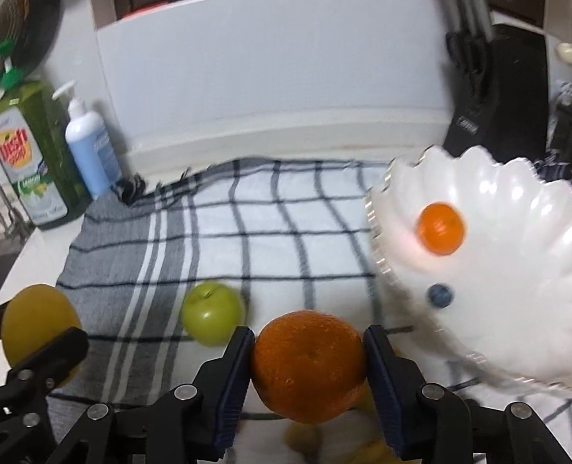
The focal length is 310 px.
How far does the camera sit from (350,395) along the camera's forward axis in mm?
97

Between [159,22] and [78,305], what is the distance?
1.191ft

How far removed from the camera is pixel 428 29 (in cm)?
34.0

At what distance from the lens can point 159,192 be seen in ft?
1.24

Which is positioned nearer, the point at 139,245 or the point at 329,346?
the point at 329,346

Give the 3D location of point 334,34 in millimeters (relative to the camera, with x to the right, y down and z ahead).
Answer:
(60, -269, 354)

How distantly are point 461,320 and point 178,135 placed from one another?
0.44 metres

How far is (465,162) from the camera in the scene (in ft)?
0.98

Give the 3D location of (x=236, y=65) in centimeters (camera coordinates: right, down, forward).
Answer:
(-7.0, -22.9, 37.8)

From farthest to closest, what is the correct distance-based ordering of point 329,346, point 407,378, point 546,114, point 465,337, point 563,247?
point 546,114 > point 563,247 > point 465,337 > point 329,346 > point 407,378

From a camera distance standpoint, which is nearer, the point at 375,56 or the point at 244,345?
the point at 244,345

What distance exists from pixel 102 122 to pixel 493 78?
0.52m

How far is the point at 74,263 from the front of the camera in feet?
1.01

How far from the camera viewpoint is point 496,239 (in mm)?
276

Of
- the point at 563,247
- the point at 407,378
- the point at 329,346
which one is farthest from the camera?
the point at 563,247

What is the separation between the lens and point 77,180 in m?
0.38

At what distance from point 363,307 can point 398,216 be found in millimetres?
91

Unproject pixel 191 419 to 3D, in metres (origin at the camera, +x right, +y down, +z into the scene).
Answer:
(-0.025, 0.047, 0.065)

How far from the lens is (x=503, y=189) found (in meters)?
0.29

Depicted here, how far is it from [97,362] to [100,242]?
168 millimetres

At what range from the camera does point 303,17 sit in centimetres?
33.6

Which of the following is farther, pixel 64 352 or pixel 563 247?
pixel 563 247

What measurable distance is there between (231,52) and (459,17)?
1.005ft
